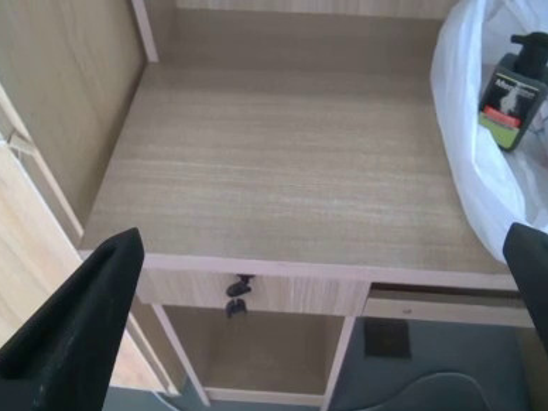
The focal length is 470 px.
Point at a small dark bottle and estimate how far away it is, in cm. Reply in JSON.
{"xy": [521, 82], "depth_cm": 50.4}
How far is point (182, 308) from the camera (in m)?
0.79
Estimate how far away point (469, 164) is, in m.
0.43
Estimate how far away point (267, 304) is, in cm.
59.5
